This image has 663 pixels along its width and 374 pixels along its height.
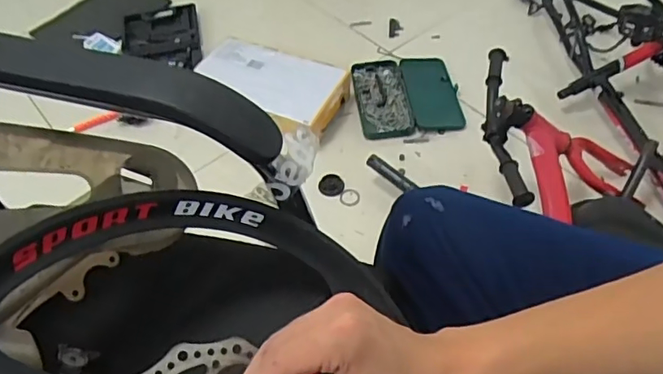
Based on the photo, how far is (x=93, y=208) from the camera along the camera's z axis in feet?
1.34

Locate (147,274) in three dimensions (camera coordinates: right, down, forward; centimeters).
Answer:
(-18.8, 8.9, 55.2)

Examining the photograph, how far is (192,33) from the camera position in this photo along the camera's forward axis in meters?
1.41

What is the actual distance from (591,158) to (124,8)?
1.28 m

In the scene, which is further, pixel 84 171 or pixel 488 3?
pixel 488 3

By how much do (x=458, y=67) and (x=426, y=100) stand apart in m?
0.15

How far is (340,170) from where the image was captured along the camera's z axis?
1201 millimetres

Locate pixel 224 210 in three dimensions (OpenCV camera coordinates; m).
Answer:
(-0.092, 0.021, 0.464)

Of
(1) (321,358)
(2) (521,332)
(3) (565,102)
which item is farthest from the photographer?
(3) (565,102)

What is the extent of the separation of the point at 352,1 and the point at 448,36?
0.28 m

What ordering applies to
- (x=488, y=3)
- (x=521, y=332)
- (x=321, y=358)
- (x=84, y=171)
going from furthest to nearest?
(x=488, y=3) > (x=84, y=171) > (x=521, y=332) > (x=321, y=358)

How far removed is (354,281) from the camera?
493mm

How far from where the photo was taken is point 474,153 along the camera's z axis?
4.021 ft

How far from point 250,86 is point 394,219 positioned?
0.84 meters

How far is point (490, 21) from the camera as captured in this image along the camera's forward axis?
1535mm

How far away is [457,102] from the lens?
1318 millimetres

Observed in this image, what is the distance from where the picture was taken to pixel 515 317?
0.35 meters

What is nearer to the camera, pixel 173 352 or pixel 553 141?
pixel 173 352

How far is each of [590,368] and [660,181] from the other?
35.98 inches

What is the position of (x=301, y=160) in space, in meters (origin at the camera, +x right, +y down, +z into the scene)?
(-0.026, -0.023, 0.468)

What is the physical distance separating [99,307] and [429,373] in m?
0.36

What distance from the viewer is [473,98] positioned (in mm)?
1342

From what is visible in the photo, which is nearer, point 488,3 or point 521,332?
point 521,332
